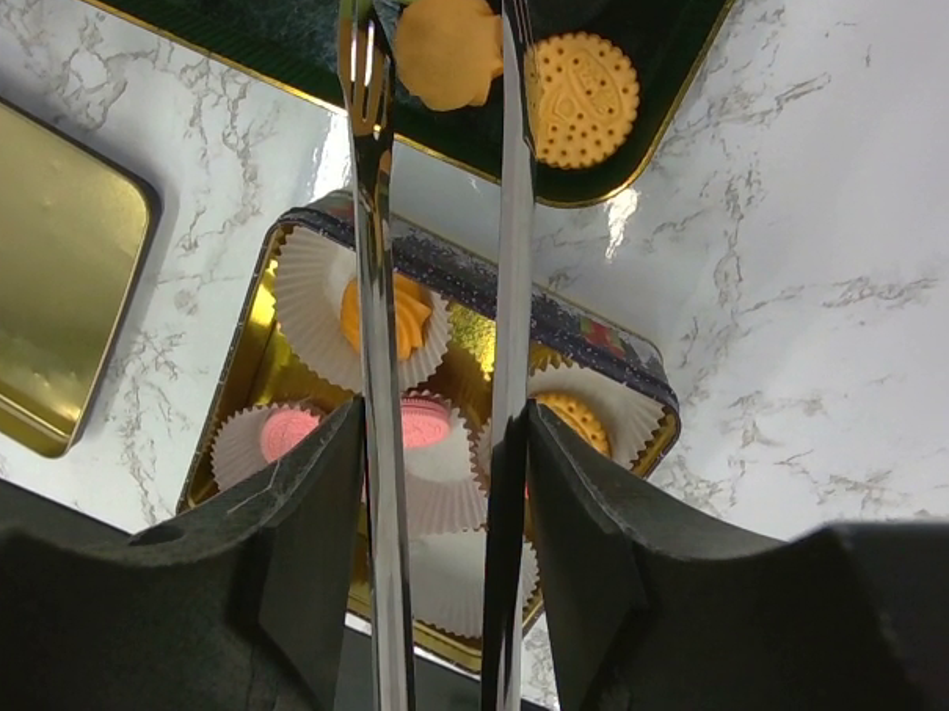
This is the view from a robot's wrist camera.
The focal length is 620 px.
Question: how far till the fingertips are even with the pink cookie @ (287,427)
Answer: 8.3 centimetres

Question: By how much should the gripper move forward to bring its tips level with the orange cookie @ (587,115)?
Answer: 12.5 centimetres

Question: How far apart are the fingertips and the dark tray @ (262,13)?
Answer: 18.9 centimetres

Question: Compared with the jaws, is the pink cookie @ (287,427) on the left or the right?
Answer: Left

Question: distance left right from fingers to the orange cookie @ (587,115)?
Answer: Right by 5.3 centimetres

